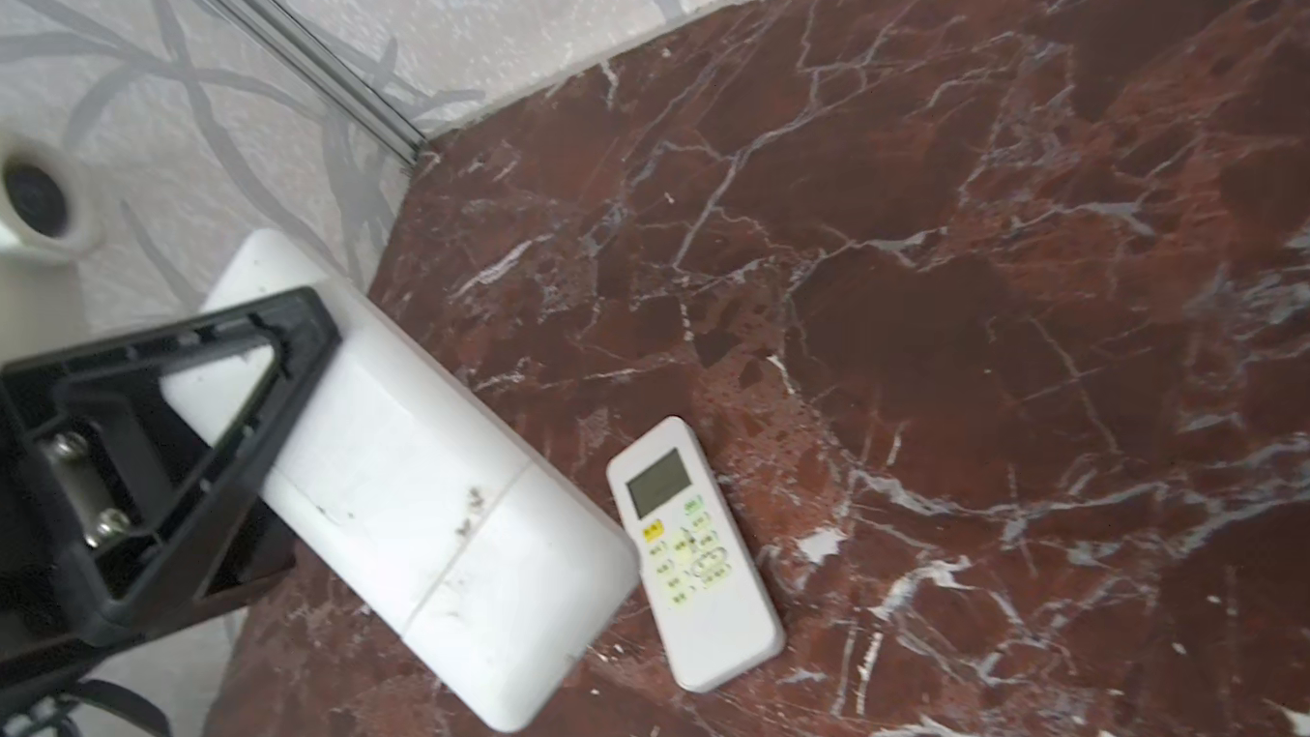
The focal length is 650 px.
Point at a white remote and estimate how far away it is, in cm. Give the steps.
Location: (713, 613)
Opposite edges: (636, 442), (737, 674)
Size in the image = √((737 - 636)² + (674 - 442)²) = 253 px
Real size ≈ 13.0 cm
Depth = focal length · real size / size in the image = 650 · 13.0 / 253 = 33.4 cm
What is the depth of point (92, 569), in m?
0.150
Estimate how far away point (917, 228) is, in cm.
33.1
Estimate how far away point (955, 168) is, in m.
0.328
